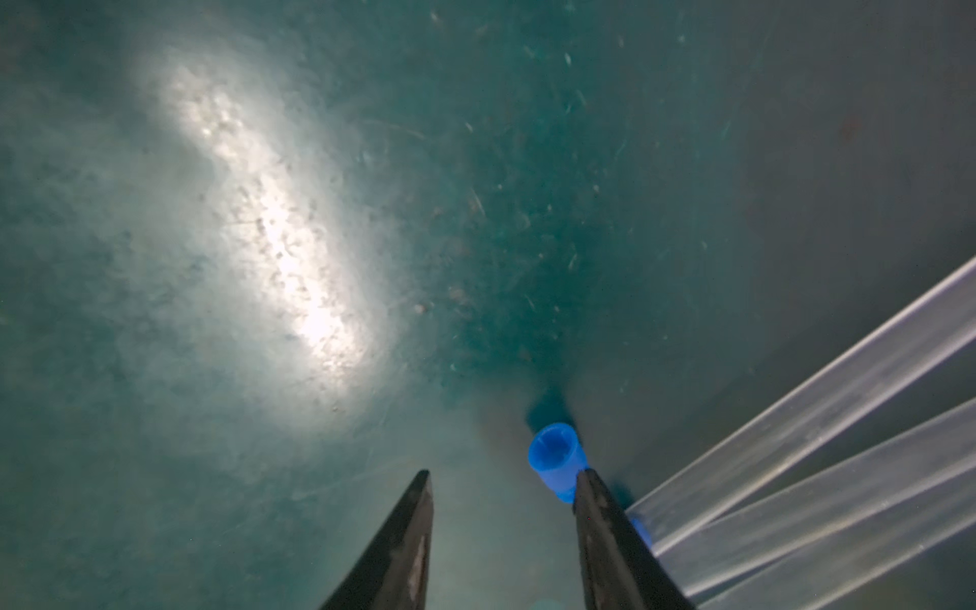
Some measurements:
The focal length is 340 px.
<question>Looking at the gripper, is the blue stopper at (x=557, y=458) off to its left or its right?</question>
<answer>right</answer>
